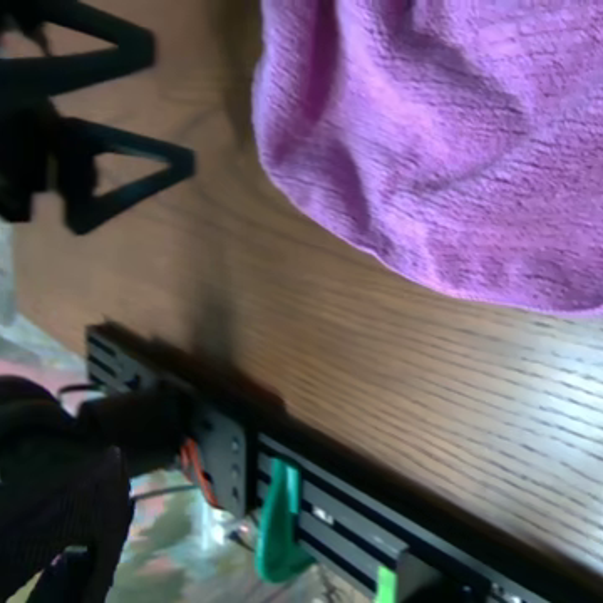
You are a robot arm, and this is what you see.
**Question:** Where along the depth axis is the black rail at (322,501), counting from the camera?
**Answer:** The z-distance from the camera to the black rail at (322,501) is 315 mm.

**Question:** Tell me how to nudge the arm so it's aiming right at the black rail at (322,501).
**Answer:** The planar move that aligns the end effector with the black rail at (322,501) is 27 mm left and 166 mm down.

